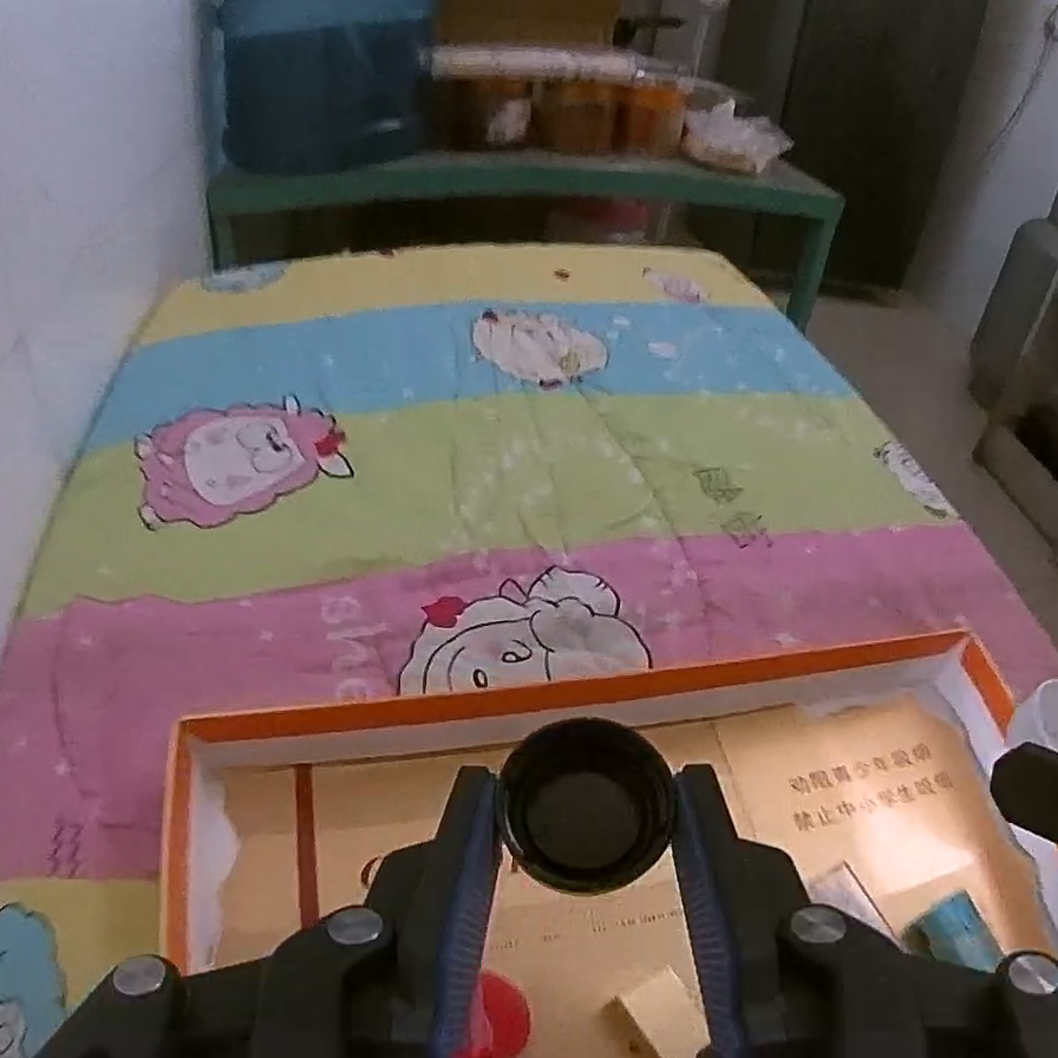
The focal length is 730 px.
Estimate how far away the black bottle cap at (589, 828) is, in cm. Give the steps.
Actual span ≈ 3.0 cm
Endpoints: (581, 718), (595, 895)
Apparent span = √((595 − 581)² + (895 − 718)²) = 178 px
Distance = focal length × actual span / apparent span = 730 × 3.0 / 178 = 12.3 cm
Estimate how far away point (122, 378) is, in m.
0.391
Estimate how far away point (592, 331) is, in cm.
47.1
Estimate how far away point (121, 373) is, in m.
0.395
